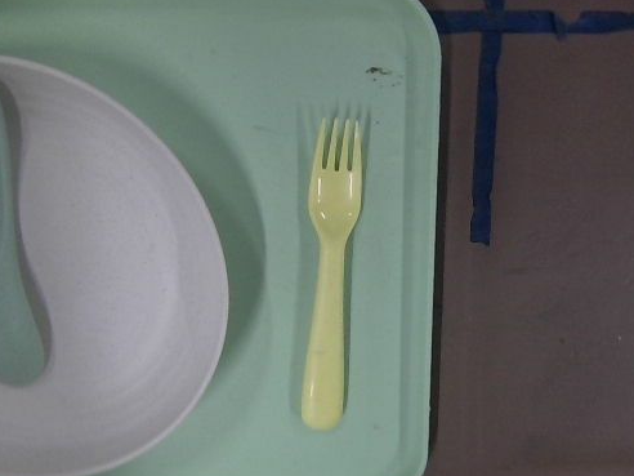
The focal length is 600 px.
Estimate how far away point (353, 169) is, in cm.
28.7
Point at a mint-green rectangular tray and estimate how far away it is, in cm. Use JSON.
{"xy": [232, 76], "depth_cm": 27.6}
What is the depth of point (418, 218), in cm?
29.7
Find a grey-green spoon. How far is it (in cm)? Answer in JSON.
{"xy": [4, 336], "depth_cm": 30.1}
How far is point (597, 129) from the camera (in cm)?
29.3
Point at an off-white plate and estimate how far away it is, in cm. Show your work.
Position in the image: (124, 252)
Opposite edges: (89, 87), (89, 474)
Size in the image = 474 - 87 = 387 px
Real size ≈ 19.2 cm
Depth = focal length * real size / size in the image = 600 * 19.2 / 387 = 29.8 cm
